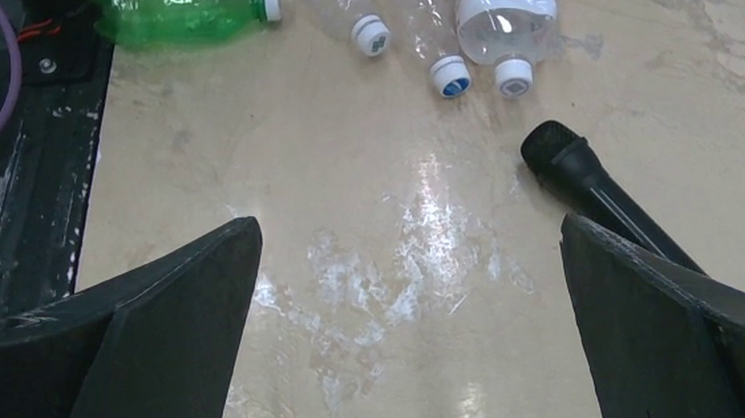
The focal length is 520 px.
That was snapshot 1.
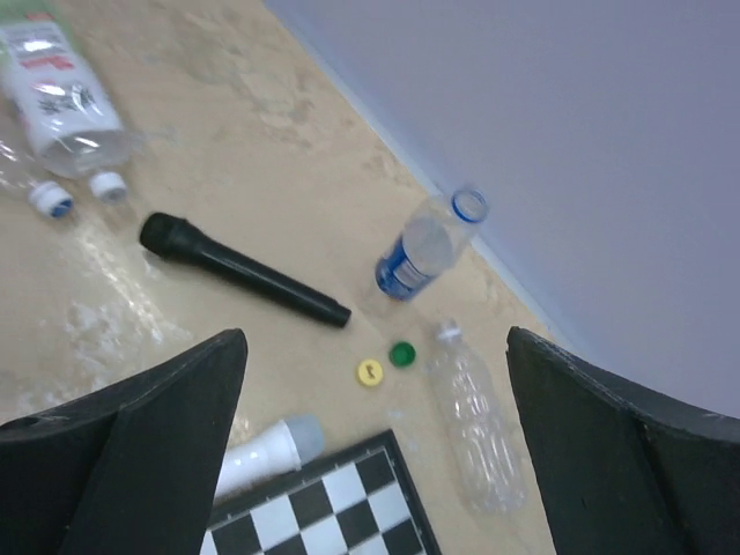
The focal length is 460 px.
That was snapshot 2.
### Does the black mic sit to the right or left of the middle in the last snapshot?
left

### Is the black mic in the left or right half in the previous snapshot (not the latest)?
right

